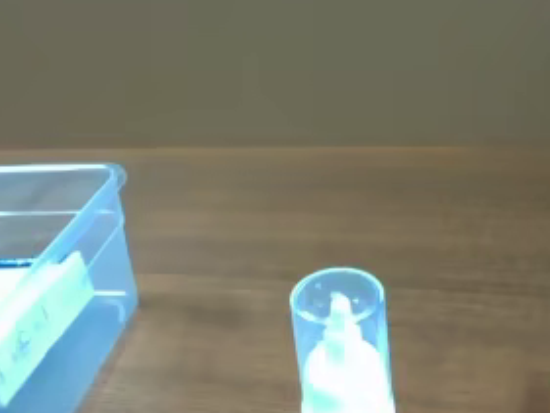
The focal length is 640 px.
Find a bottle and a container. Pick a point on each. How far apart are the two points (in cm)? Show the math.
Bottle: at (359, 376), depth: about 19.2 cm
Container: at (32, 214), depth: about 42.0 cm
Offset across the image: about 20.1 cm
Depth offset = 42.0 - 19.2 = 22.8 cm
Straight-line distance = sqrt(offset across the image^2 + depth offset^2) = sqrt(20.1^2 + 22.8^2) = 30.4 cm
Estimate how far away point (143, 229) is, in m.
0.522
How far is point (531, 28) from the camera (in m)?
0.538
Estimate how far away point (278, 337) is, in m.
0.384
